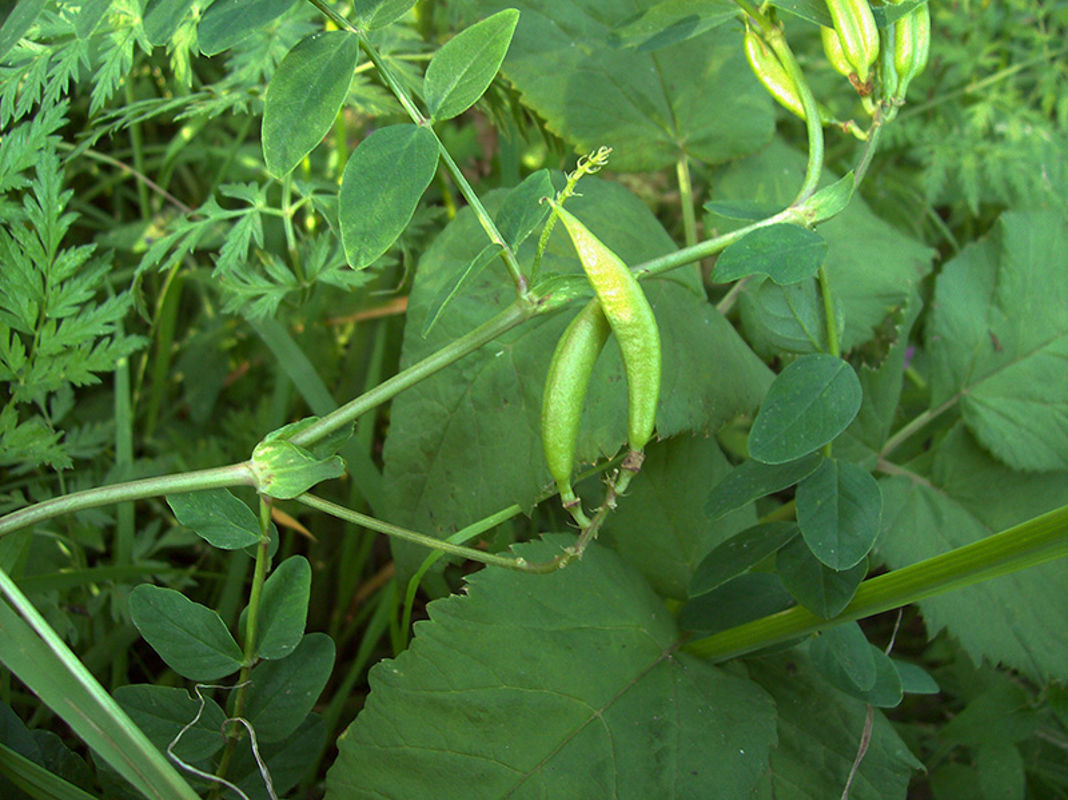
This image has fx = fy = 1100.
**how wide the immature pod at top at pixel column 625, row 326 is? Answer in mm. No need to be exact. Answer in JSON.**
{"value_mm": 6}

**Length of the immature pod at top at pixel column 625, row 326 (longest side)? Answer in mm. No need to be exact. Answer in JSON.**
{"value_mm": 34}

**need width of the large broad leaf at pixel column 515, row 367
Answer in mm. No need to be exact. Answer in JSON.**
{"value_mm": 58}

